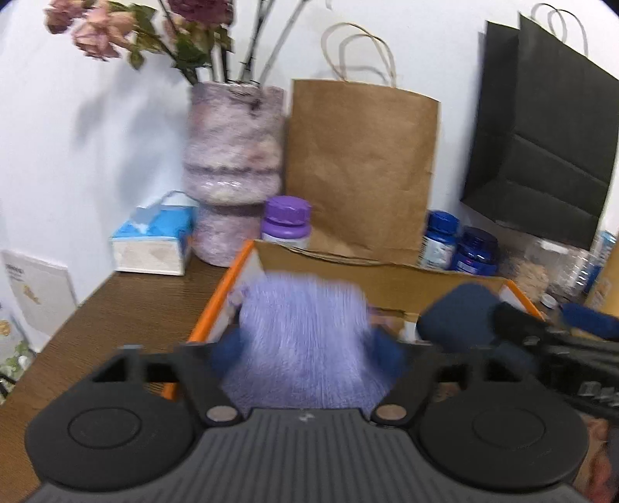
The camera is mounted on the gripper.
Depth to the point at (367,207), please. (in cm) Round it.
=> Approximately 37 cm
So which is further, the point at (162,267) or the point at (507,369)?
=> The point at (162,267)
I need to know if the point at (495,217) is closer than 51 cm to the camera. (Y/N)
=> Y
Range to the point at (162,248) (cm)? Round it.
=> Approximately 33 cm
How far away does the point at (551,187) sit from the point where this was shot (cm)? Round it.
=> Approximately 30 cm
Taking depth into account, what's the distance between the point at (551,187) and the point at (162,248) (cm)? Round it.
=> Approximately 54 cm
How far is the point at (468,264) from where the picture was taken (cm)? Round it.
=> Approximately 40 cm
